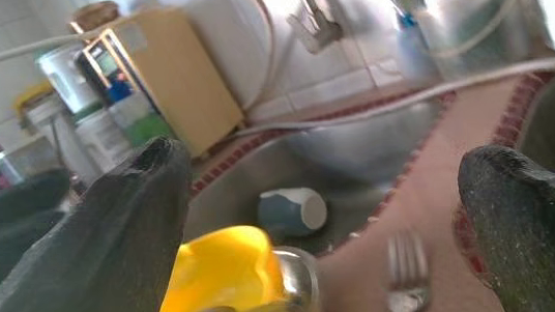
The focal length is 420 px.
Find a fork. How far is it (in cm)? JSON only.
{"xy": [408, 264], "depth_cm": 24.4}
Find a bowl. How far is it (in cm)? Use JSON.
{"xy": [229, 266], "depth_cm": 26.9}
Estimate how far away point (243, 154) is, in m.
0.735
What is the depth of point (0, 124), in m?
1.027
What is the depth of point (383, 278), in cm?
24.9
